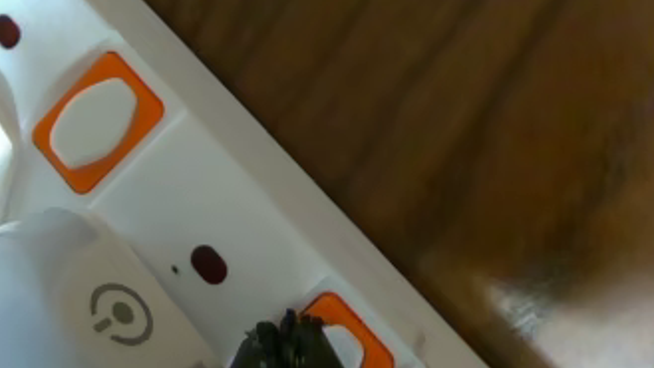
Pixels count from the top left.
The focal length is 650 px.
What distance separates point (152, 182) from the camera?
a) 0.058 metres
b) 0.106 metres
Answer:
b
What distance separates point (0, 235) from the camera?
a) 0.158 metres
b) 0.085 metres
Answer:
b
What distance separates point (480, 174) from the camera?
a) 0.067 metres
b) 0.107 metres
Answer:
b
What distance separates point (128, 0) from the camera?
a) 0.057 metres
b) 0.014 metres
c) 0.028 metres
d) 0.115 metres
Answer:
d
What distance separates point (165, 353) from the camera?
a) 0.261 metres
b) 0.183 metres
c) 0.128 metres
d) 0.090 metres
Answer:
d
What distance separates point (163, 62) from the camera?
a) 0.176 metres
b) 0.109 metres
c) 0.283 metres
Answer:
b
